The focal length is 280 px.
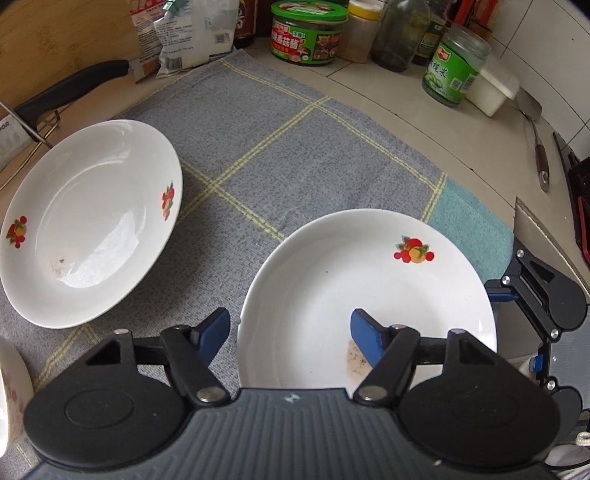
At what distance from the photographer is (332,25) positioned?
258 millimetres

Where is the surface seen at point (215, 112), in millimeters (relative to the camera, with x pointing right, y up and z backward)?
(-80, 137, -249)

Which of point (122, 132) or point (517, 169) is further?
point (517, 169)

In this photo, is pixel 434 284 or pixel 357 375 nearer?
pixel 357 375

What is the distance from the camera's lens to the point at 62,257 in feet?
0.528

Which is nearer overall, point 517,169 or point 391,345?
point 391,345

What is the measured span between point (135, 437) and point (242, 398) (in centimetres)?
2.7

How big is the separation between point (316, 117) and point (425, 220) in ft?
0.484

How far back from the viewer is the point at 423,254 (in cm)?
18.1

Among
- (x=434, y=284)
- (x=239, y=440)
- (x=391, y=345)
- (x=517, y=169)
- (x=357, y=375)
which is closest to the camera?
(x=239, y=440)

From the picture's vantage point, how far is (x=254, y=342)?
140 mm

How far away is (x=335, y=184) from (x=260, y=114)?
4.31 inches

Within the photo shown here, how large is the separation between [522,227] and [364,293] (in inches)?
12.55

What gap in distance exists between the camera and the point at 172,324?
16.0 cm

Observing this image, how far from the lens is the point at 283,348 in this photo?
0.155 m

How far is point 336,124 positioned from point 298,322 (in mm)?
199

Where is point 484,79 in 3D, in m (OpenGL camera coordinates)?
(0.312, 0.271, -0.302)

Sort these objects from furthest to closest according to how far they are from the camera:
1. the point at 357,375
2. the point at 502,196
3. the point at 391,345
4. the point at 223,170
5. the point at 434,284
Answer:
the point at 502,196, the point at 223,170, the point at 434,284, the point at 357,375, the point at 391,345

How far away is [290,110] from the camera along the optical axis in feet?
0.849

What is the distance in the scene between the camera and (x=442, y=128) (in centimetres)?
29.9

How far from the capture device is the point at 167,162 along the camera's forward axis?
0.183 meters

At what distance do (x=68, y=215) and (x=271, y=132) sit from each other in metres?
0.202

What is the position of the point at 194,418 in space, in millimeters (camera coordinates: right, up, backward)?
(-22, -38, -49)
